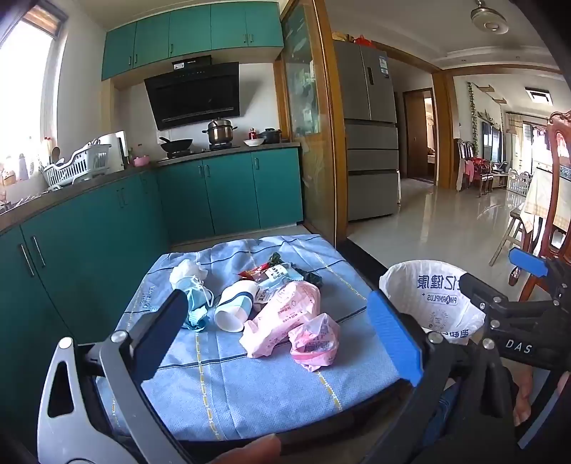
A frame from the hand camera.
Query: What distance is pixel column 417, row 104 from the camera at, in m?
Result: 3.60 m
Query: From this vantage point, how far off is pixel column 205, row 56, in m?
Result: 1.54 m
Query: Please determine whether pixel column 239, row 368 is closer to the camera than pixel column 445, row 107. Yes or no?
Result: yes
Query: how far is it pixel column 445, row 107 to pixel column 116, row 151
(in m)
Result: 4.82 m
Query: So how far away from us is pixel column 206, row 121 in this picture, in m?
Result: 2.02 m
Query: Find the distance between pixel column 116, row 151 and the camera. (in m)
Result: 1.01 m
